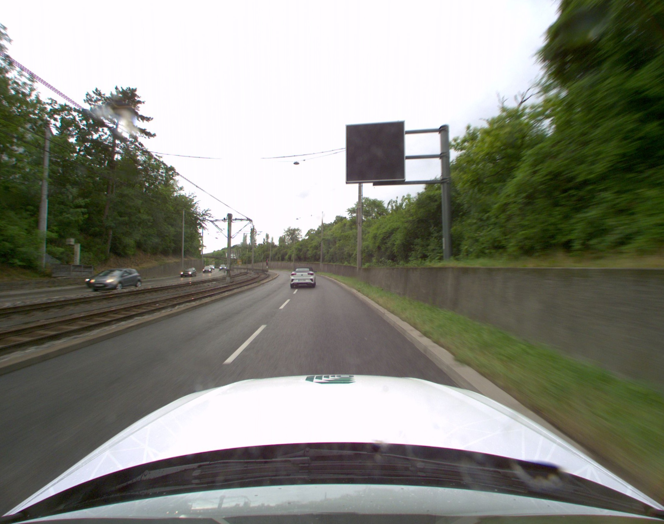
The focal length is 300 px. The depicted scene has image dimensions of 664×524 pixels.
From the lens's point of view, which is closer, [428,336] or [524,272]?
[524,272]

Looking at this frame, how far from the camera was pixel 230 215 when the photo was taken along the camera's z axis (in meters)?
30.6

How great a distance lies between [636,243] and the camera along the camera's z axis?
4546 millimetres

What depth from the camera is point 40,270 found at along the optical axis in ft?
70.8

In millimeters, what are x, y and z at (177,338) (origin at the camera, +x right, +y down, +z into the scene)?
(-3359, 1630, 6325)

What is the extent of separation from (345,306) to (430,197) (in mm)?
7221

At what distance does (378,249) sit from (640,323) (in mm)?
17281

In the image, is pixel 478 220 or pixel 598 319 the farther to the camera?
pixel 478 220

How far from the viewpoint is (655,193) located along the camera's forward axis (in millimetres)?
4863

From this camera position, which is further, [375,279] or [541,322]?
[375,279]

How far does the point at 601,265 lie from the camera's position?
3979 mm

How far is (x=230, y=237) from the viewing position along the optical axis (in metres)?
30.6

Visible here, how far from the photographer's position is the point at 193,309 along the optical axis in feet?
34.6

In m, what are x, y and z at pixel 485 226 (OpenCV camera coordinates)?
(4.84, -1.10, 9.45)

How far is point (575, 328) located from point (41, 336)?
32.4ft

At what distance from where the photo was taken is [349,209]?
4076 cm

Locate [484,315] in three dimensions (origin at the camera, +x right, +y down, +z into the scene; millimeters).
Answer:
(3079, 1062, 6030)

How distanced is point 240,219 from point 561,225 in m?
28.2

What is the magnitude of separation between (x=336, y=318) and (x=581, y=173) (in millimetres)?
6323

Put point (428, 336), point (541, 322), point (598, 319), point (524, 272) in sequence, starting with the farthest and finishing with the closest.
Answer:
point (428, 336) > point (524, 272) > point (541, 322) > point (598, 319)

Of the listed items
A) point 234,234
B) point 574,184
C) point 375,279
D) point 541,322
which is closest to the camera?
point 541,322

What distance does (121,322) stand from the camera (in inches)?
298

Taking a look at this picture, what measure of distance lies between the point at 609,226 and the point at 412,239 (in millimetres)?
10181
